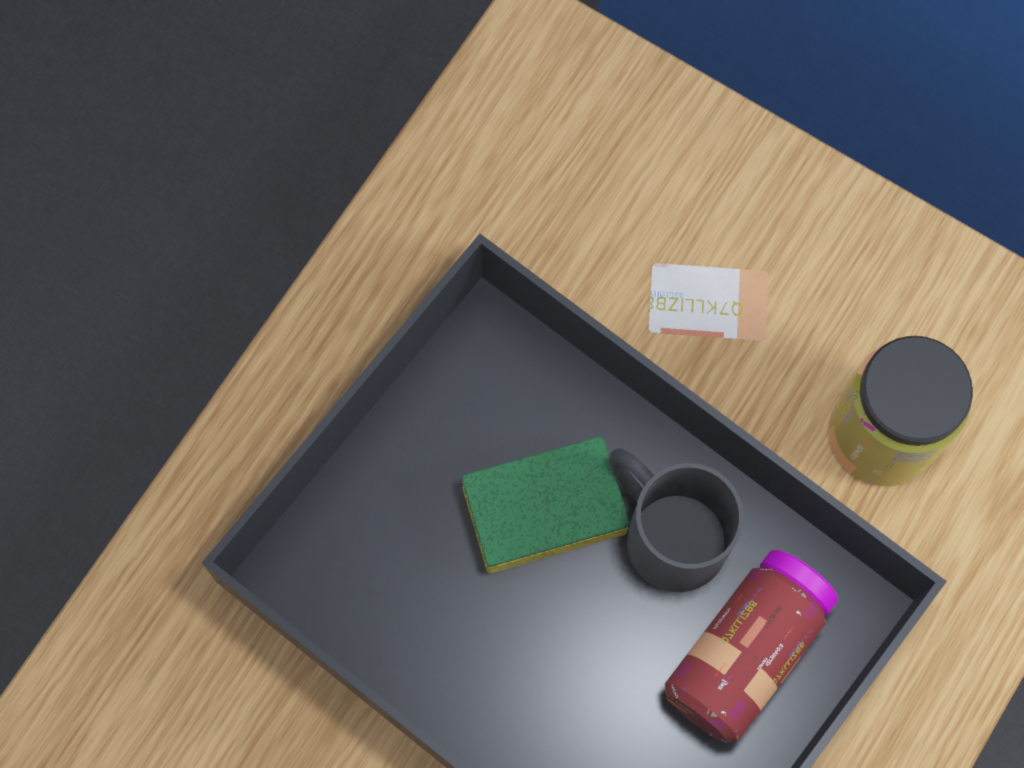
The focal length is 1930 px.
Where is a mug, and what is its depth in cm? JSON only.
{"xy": [679, 521], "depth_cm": 137.3}
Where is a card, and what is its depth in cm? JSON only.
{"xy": [708, 302], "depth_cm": 142.6}
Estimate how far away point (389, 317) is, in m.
1.42
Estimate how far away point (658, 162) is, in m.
1.46
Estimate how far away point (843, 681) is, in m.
1.35
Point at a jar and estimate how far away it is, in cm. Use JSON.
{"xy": [751, 646], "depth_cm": 129.2}
